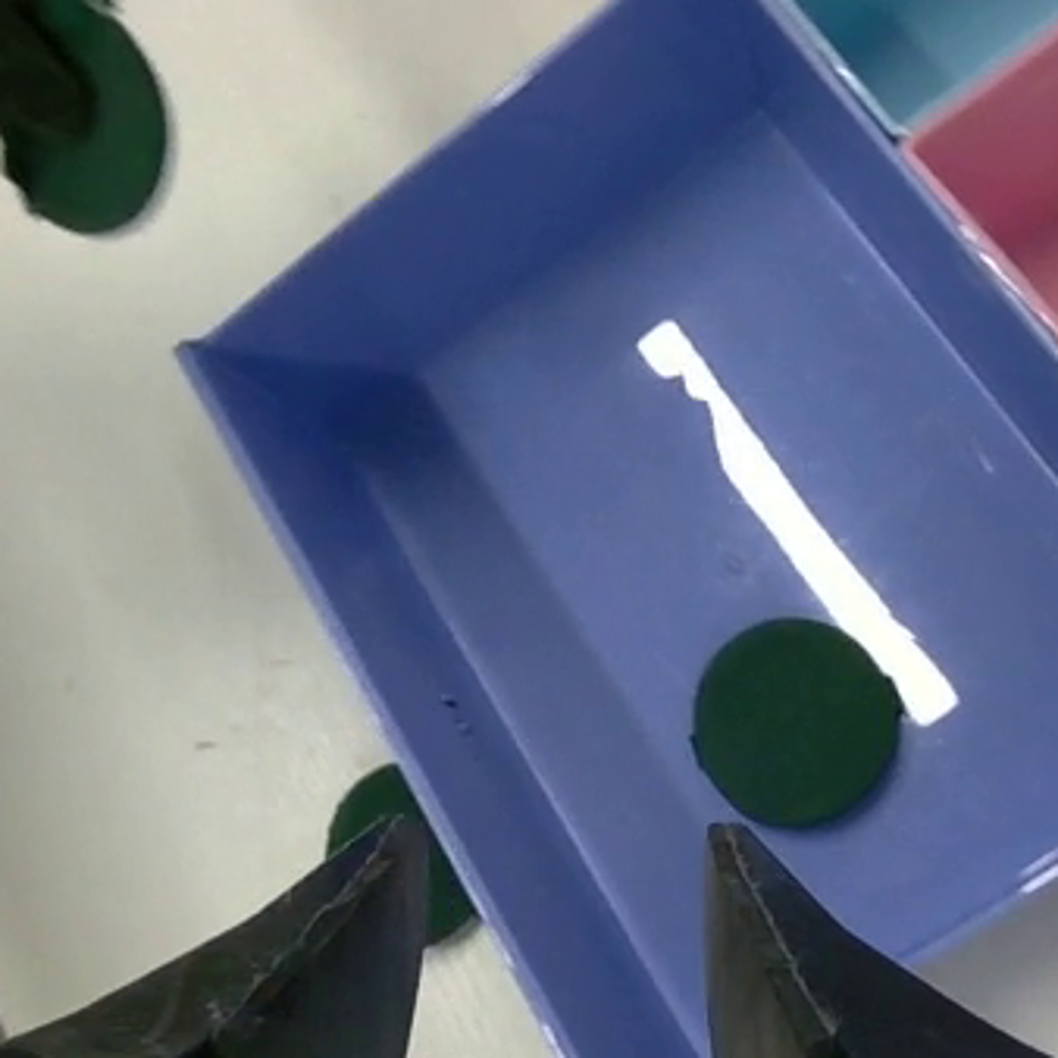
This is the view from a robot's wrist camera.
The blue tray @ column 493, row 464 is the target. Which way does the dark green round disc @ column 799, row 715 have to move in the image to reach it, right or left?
left
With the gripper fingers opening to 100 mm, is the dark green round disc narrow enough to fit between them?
yes
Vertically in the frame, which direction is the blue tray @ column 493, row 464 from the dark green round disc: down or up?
up
